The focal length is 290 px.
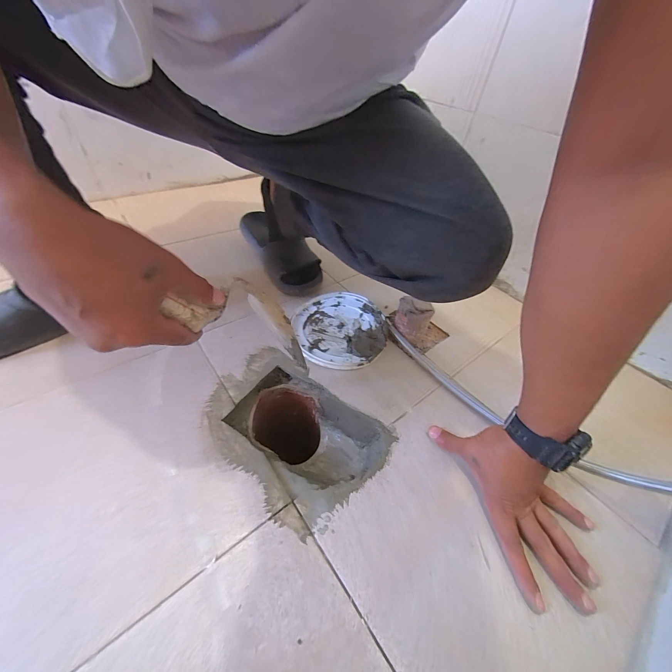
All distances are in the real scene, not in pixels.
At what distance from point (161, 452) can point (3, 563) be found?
0.14 metres

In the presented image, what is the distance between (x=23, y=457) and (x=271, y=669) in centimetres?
33.8

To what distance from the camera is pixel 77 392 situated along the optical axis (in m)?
0.38

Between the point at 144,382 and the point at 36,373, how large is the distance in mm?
144

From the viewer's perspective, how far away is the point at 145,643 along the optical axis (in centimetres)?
23.2

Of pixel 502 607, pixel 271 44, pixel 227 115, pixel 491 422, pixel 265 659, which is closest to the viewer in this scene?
pixel 271 44

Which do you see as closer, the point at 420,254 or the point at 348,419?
the point at 420,254

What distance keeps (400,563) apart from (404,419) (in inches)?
6.34

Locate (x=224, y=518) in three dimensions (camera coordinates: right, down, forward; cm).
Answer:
(-11.8, 19.2, 30.1)

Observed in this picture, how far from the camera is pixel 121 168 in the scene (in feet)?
2.42

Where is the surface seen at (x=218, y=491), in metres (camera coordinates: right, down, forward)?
(-0.130, 0.172, 0.317)

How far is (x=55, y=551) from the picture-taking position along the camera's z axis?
0.27m

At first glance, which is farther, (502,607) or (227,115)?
(227,115)

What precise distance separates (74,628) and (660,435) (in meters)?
0.74

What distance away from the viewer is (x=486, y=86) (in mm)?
550

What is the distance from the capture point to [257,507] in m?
0.31

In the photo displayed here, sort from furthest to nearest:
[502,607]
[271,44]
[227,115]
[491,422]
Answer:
[491,422], [227,115], [502,607], [271,44]

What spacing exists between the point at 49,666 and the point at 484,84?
0.96 meters

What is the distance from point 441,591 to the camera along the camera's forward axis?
272 mm

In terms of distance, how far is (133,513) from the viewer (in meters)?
0.29

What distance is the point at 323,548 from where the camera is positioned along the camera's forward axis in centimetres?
28.9

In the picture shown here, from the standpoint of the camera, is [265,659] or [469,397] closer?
[265,659]

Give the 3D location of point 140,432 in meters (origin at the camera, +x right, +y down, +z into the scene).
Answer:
(-0.237, 0.117, 0.347)
